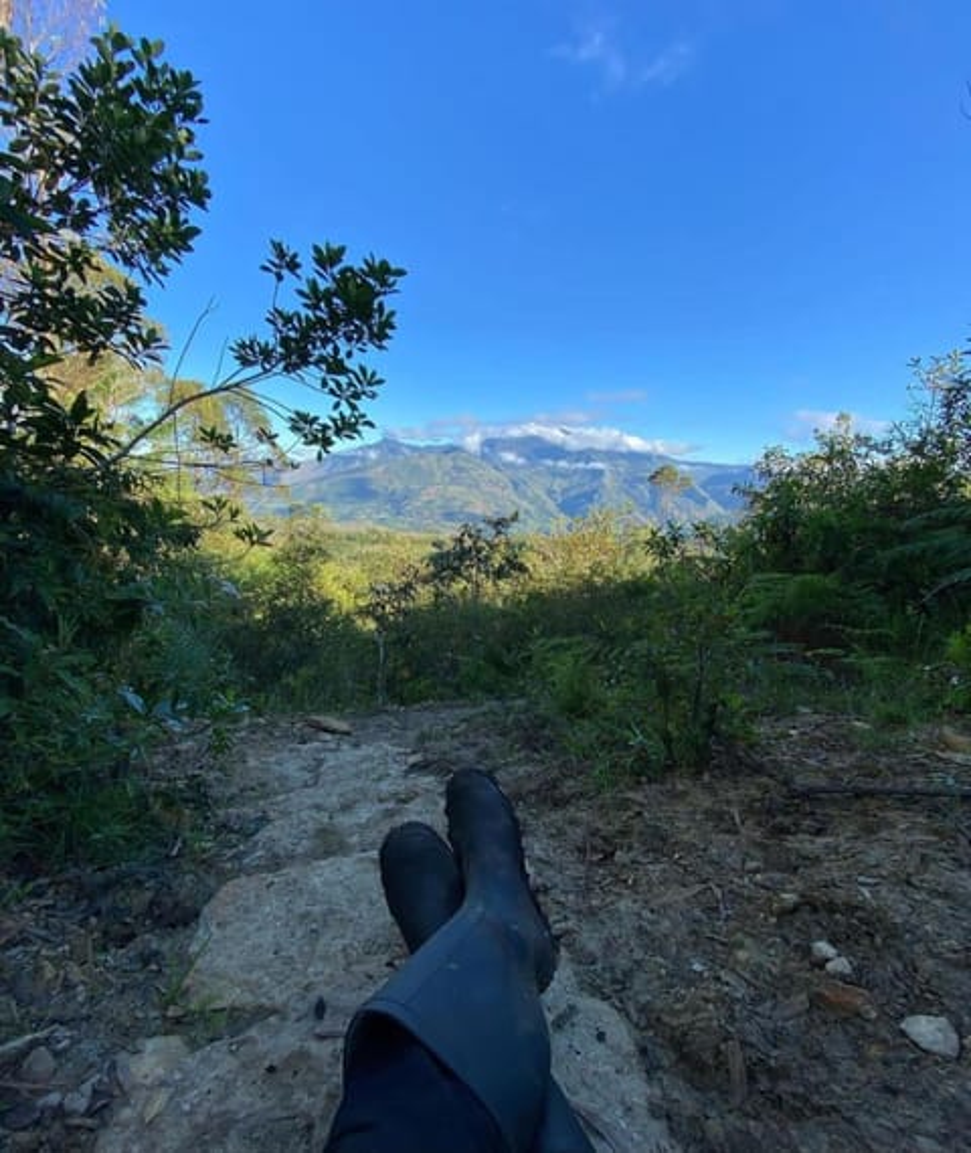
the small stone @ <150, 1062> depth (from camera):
0.630 metres
